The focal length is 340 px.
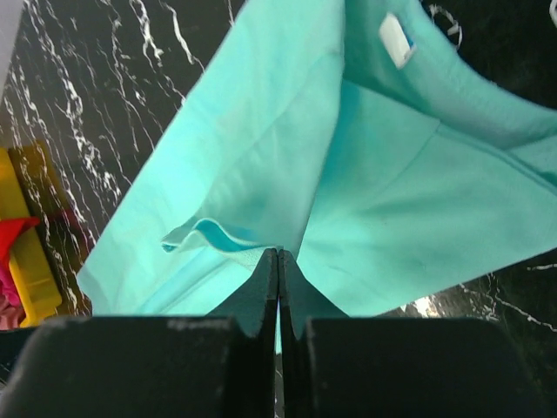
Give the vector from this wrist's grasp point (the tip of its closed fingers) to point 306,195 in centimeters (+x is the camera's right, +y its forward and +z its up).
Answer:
(1.7, 6.3, 3.0)

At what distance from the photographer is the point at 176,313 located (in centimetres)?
38.1

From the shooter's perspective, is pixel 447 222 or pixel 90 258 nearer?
pixel 447 222

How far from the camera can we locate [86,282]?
523mm

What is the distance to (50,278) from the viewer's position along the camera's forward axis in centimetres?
64.8

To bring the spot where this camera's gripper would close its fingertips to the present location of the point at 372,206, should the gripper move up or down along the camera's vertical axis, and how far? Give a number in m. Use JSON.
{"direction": "up", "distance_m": 0.023}

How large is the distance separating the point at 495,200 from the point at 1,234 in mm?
747

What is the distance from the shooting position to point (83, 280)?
1.730 feet

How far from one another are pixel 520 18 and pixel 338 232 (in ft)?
0.481

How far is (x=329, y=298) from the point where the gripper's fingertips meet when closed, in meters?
0.112

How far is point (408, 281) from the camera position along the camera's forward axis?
209mm

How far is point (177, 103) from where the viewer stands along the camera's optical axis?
0.324 metres

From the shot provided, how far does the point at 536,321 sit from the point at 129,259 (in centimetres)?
41.2

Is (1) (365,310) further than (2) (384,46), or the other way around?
(1) (365,310)

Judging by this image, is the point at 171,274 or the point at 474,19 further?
the point at 171,274

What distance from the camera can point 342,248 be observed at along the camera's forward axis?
23.4 centimetres

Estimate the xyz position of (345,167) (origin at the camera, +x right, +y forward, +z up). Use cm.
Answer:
(4.0, 21.5, 2.8)

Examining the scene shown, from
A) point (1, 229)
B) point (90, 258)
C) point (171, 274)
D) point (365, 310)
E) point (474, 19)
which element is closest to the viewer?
point (474, 19)

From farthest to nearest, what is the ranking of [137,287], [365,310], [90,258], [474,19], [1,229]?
[1,229] → [90,258] → [137,287] → [365,310] → [474,19]

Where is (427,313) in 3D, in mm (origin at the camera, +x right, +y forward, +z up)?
(91, 211, -63)

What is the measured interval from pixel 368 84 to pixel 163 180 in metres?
0.230

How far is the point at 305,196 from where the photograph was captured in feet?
0.697

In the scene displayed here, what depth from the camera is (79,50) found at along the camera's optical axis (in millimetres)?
426

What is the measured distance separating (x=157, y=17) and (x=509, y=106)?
30.6cm

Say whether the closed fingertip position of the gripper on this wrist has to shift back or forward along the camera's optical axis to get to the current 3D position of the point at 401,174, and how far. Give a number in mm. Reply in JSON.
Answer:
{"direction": "forward", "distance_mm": 47}

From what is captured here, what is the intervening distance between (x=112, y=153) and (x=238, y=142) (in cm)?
23.1

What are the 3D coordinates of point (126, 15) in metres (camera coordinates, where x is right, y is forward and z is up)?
(-0.161, 0.349, 0.204)
